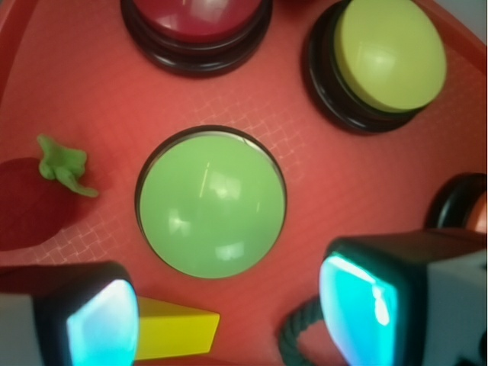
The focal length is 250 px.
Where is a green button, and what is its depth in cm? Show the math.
Location: (212, 200)
Edges: (139, 204), (285, 204)
Size in the image = 285 - 139 = 146 px
Actual size ≈ 7.2 cm
Depth = focal length · actual size / size in the image = 250 · 7.2 / 146 = 12.3 cm
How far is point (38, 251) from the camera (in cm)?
14.6
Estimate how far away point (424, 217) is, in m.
0.17
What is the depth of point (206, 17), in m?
0.12
